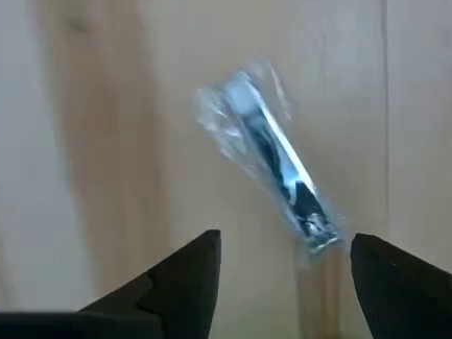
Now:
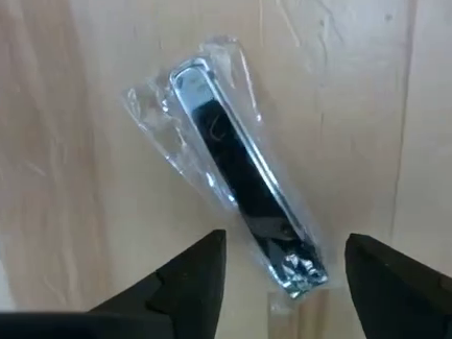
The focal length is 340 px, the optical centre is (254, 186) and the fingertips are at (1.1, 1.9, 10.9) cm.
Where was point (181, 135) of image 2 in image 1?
[231, 129]
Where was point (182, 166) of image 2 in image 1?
[231, 153]
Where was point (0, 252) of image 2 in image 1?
[79, 216]
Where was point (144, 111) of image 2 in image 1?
[204, 111]
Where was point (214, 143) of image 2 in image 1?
[257, 138]
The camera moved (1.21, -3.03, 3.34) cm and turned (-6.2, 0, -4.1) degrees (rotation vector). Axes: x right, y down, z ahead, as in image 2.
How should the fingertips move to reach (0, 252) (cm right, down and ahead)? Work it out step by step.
In image 1: (79, 216)
Lens distortion: small
Without the rotation = (79, 216) rotated by (6.2, 0, 4.1) degrees = (79, 167)
Disparity in y = 167 - 252 = -85 px
Pixels from centre = 167 - 186 = -19 px
Depth = (focal length * move down - pixels from centre * move ahead) / disparity = (340 * (-3.03) - (-19) * 3.34) / (-85) = (-1030.2 - (-63.46)) / (-85) = -966.74 / (-85) = 11.4 cm
Right of the camera = (x - centre x) * depth / focal length = (0 - 254) * 11.4 / 340 = -8.5 cm
Down from the camera = (y - centre y) * depth / focal length = (252 - 186) * 11.4 / 340 = 2.2 cm
From the fingertips = (right, down, depth) - fingertips = (-8.5, 2.2, 11.4) - (1.1, 1.9, 10.9) = (-9.6, 0.3, 0.5) cm
Between the fingers? no
